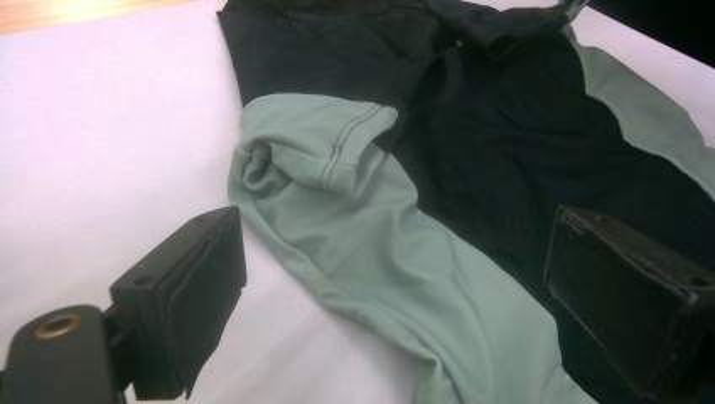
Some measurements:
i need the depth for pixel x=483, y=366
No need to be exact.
Somewhere near 14 centimeters.

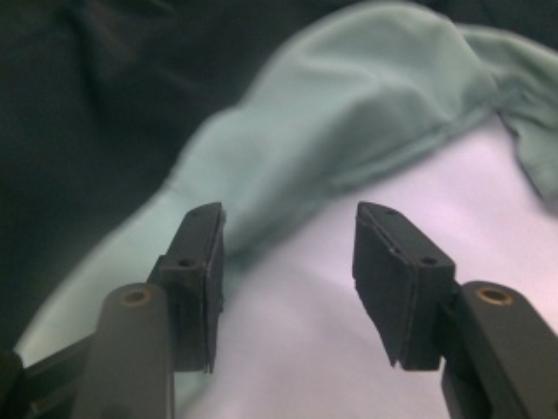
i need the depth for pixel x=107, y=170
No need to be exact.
Somewhere near 14 centimeters.

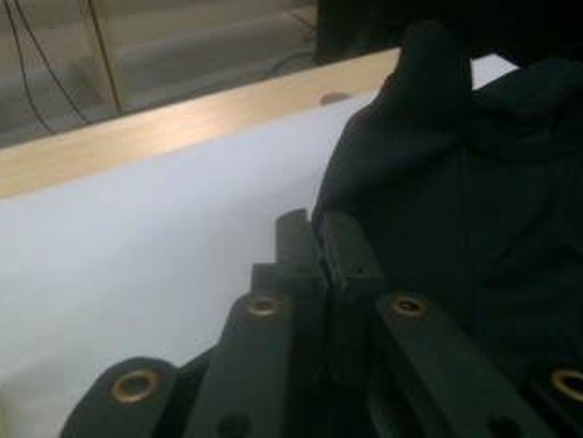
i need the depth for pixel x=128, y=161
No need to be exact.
Somewhere near 38 centimeters.

